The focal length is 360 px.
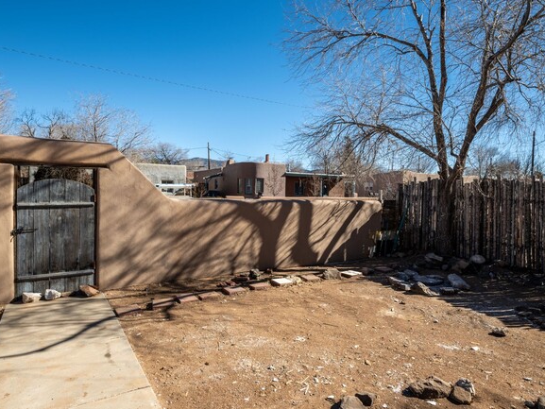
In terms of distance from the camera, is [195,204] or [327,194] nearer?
[195,204]

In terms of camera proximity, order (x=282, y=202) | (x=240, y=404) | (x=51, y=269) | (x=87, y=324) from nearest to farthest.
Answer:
(x=240, y=404) < (x=87, y=324) < (x=51, y=269) < (x=282, y=202)

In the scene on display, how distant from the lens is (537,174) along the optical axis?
8.21m

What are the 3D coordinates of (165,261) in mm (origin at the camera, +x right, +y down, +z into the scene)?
(-2021, 1074, 6841)

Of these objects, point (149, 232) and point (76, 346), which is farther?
point (149, 232)

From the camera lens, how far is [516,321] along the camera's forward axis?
5.30 meters

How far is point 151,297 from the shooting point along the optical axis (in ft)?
19.7

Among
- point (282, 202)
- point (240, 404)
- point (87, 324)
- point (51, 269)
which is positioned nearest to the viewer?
point (240, 404)

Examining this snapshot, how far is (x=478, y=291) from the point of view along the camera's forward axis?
274 inches

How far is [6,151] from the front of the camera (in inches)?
208

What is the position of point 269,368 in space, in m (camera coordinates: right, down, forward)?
(-0.03, 1.64, 3.61)

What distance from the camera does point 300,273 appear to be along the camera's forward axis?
316 inches

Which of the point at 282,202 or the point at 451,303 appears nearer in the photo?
the point at 451,303

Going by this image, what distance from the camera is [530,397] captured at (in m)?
3.20

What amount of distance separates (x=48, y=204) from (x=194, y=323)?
3085mm

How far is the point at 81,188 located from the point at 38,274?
4.89 ft

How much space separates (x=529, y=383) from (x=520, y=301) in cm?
336

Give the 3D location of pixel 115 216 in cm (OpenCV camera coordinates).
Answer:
(-271, 21, 623)

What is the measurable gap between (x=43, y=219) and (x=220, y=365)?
3.93 metres

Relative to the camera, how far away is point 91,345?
4.07 metres

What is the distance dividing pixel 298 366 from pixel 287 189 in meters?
30.6

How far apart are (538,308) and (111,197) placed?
7264 millimetres

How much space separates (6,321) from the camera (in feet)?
15.3
